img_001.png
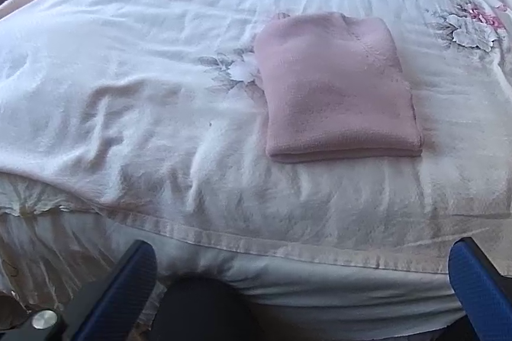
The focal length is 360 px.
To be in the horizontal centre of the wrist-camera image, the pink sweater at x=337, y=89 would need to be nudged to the left.
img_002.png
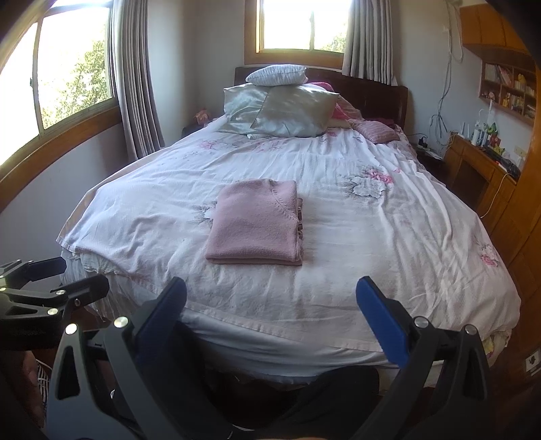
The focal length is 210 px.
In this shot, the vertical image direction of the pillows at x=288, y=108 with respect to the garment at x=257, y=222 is up.
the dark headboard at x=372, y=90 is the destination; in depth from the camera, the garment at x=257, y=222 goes farther
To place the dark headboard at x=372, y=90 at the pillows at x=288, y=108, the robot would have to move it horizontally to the left in the image.
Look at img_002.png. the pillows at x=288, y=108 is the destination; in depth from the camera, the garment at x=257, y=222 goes farther
